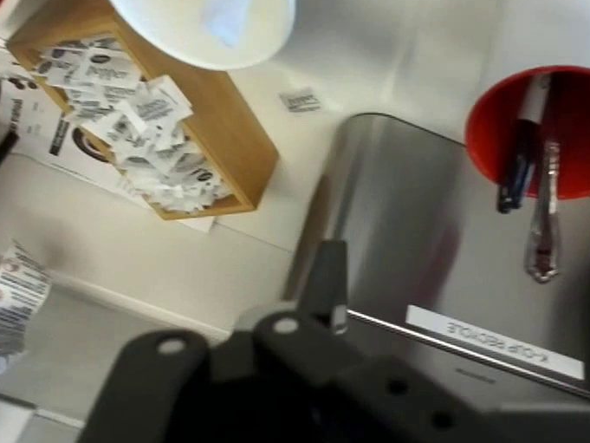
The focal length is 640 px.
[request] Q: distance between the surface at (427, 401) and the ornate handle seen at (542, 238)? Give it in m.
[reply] 0.254 metres
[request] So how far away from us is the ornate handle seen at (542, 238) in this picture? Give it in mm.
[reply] 316 millimetres
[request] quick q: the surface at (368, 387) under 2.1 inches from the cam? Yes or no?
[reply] no
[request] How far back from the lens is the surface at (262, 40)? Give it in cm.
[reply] 29.6 centimetres
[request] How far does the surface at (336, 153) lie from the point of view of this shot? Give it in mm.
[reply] 456 millimetres
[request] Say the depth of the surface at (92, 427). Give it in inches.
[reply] 3.8 inches
